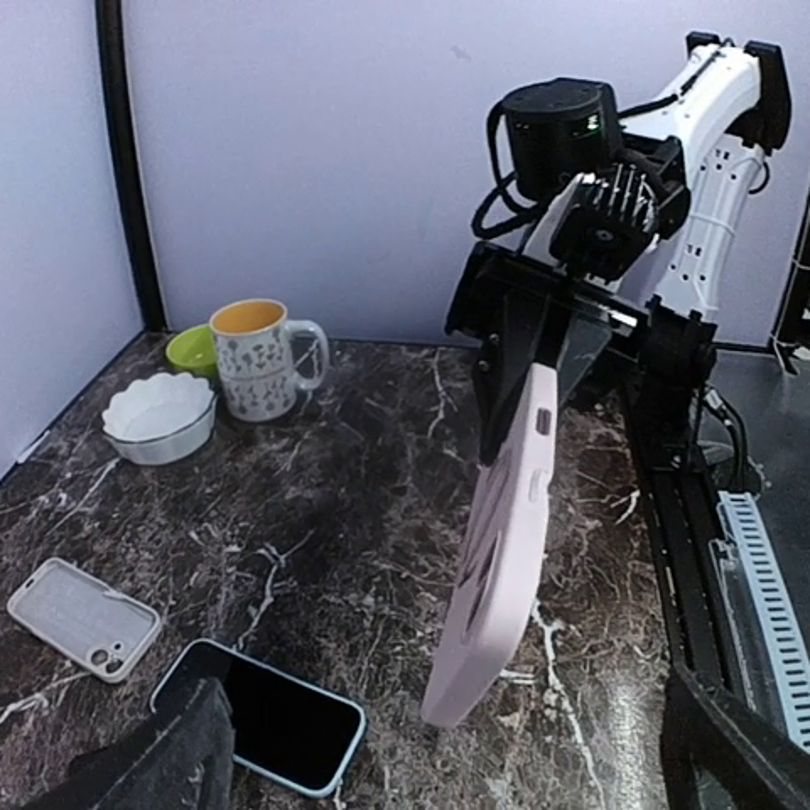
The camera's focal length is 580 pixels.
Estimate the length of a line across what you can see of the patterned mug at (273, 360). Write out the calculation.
Actual size ≈ 13.6 cm
Edges: (261, 299), (284, 414)
Size in the image = √((284 - 261)² + (414 - 299)²) = 117 px
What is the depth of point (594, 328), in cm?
26.7
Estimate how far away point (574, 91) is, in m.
0.29
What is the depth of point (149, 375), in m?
0.74
